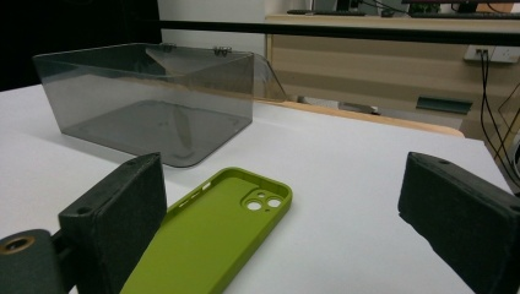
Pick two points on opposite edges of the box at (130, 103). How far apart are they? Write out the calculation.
Real size ≈ 26.0 cm
Endpoints: (47, 100), (252, 109)
Apparent size = √((252 − 47)² + (109 − 100)²) = 205 px
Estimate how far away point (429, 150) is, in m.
0.325
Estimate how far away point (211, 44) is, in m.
1.578
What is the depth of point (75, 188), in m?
0.249
